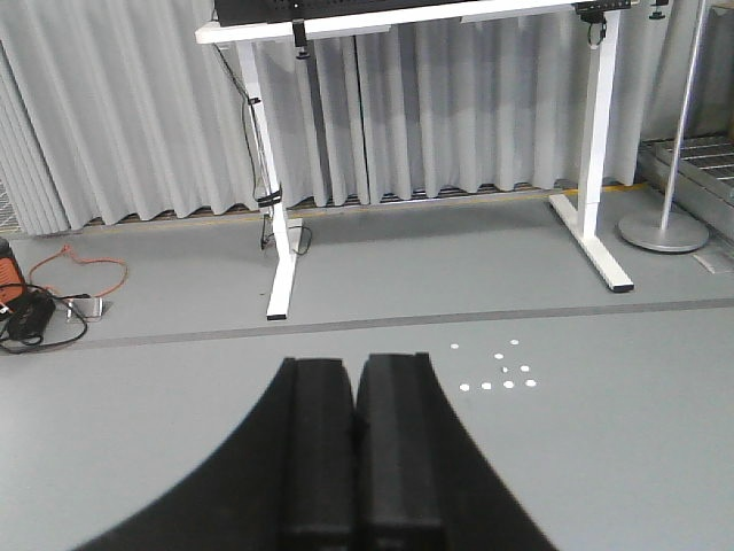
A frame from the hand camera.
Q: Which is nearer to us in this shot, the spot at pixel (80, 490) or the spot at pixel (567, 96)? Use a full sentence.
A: Looking at the spot at pixel (80, 490) and the spot at pixel (567, 96), the camera sits closer to the spot at pixel (80, 490).
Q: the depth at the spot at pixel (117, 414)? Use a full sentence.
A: From the lens, the spot at pixel (117, 414) is about 142 cm away.
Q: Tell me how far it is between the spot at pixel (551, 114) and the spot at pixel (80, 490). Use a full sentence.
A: From the spot at pixel (551, 114) to the spot at pixel (80, 490) it is 195 cm.
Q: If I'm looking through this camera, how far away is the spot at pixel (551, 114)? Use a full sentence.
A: The z-distance from the camera to the spot at pixel (551, 114) is 218 cm.
